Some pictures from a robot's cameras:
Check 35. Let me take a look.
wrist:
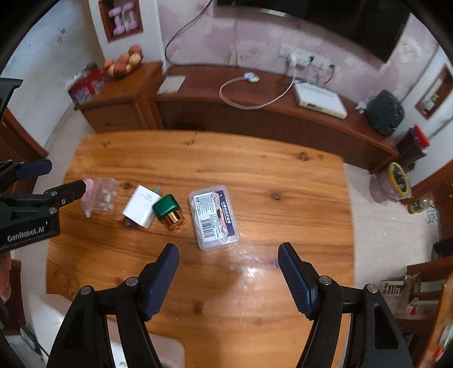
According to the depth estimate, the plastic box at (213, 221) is 23 centimeters from the camera.
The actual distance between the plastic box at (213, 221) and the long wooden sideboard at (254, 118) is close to 81 centimeters.
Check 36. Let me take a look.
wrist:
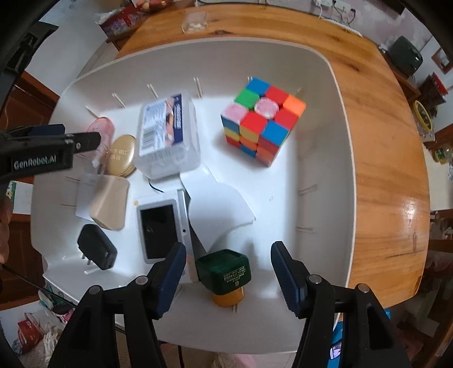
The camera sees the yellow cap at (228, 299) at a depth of 13 centimeters.
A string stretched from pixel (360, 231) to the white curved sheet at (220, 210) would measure 16 centimeters.
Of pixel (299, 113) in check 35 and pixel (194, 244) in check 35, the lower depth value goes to pixel (194, 244) in check 35.
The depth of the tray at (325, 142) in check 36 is 12 centimeters.
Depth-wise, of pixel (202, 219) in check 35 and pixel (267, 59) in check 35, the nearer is pixel (202, 219) in check 35.
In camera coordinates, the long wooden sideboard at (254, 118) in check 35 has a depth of 87 centimeters.
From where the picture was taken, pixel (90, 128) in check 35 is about 111 centimeters away.
